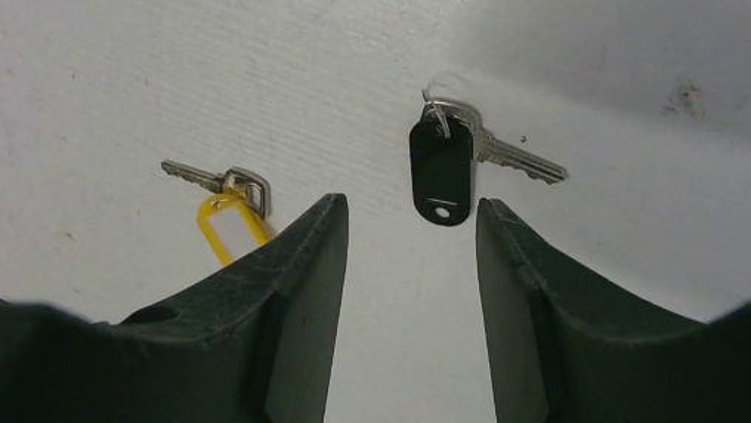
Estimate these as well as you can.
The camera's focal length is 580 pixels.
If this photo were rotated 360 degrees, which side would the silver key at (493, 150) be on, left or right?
right
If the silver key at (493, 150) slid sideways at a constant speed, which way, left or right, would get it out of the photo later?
left
